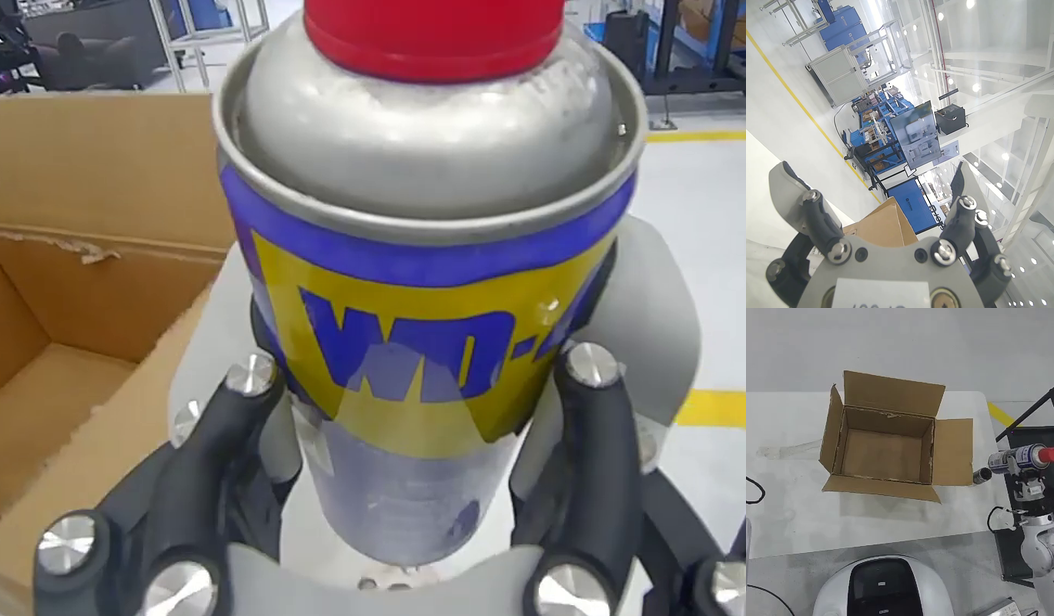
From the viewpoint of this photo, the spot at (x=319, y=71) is 2.5in away.
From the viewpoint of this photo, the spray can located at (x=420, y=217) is 2.4in away.
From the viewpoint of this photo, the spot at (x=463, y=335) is 2.9in away.
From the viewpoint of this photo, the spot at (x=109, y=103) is 15.6in away.
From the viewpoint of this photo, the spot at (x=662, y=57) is 84.4in away.
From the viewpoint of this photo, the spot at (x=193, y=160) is 15.1in away.
